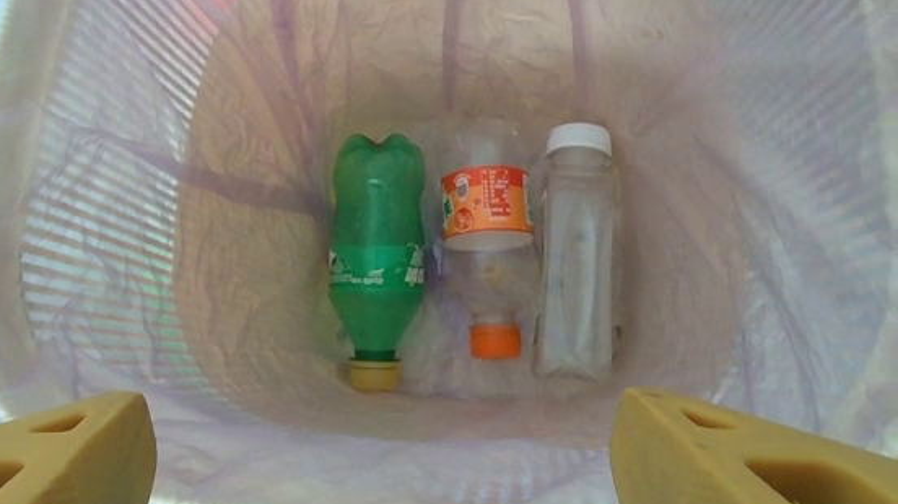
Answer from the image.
left or right from the gripper to the orange-labelled bottle at (487, 226): right
claw tip to the green bottle at (378, 247) distance: 30.9cm
the orange-labelled bottle at (487, 226) approach depth from the fingertips: 27.3cm
